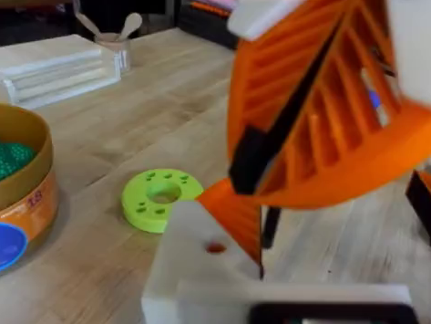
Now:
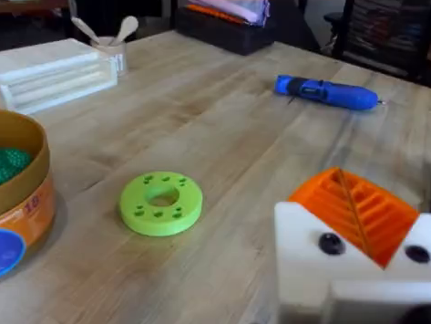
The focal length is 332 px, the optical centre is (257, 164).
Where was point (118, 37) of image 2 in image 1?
[122, 34]
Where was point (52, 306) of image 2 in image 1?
[53, 300]
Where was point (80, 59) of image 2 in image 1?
[84, 55]
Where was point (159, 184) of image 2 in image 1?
[161, 181]
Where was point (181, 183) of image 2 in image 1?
[183, 181]
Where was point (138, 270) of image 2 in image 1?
[140, 266]
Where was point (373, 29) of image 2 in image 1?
hidden
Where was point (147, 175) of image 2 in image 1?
[149, 172]
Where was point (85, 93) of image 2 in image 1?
[88, 89]
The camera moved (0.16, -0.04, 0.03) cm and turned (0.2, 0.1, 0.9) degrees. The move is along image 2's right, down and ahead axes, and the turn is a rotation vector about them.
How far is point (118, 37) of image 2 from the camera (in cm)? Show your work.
In image 1: (122, 34)
Lens distortion: small
With the camera's turn undone = (122, 34) rotated by (-0.2, -0.1, -0.9) degrees = (119, 37)
Parallax in x = 119 - 118 = 1 px, too small to triangulate
Depth ≈ 61.4 cm
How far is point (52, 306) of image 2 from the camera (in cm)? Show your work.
In image 1: (53, 300)
Lens distortion: small
With the camera's turn undone = (53, 300) rotated by (-0.2, -0.1, -0.9) degrees = (54, 305)
Parallax in x = 54 - 52 = 2 px, too small to triangulate
Depth ≈ 27.5 cm
